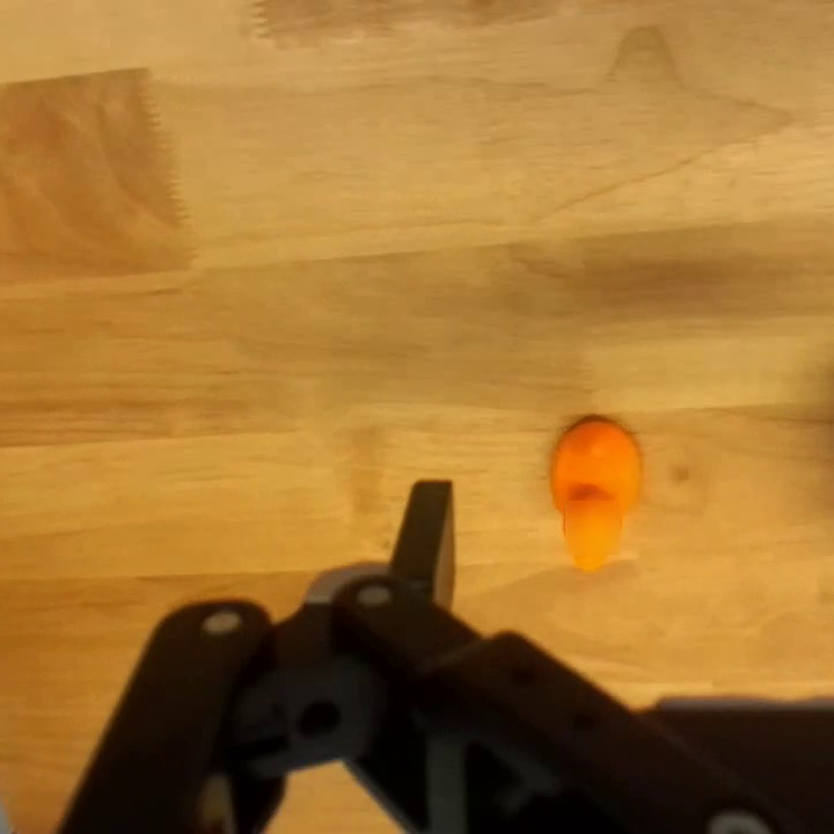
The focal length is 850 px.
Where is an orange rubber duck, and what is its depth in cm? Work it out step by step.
Location: (597, 455)
Edge pixels: (596, 417), (596, 569)
Apparent span = 569 - 417 = 152 px
True span: about 6.3 cm
Depth = focal length * true span / apparent span = 850 * 6.3 / 152 = 35.2 cm
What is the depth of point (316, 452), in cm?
38.0
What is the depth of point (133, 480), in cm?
39.8
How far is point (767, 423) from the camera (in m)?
0.352
